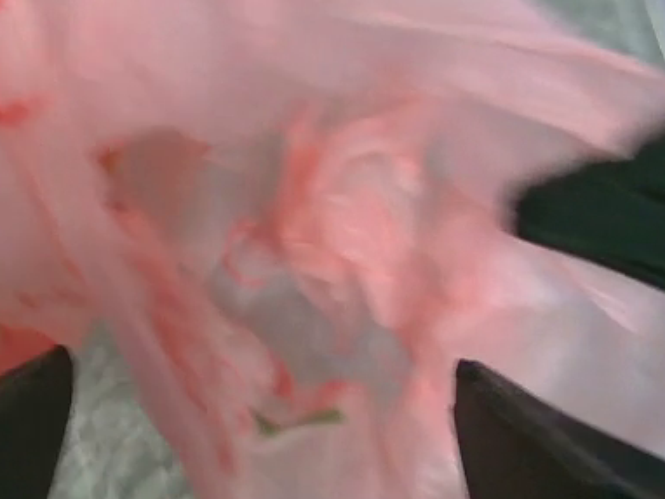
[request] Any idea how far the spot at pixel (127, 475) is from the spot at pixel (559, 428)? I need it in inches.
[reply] Approx. 9.8 in
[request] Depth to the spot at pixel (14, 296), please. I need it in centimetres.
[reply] Approx. 26.1 cm
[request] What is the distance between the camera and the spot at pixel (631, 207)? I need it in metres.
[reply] Approx. 0.179 m
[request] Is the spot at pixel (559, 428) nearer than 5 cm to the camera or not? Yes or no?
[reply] No
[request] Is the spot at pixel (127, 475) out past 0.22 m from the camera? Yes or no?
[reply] Yes
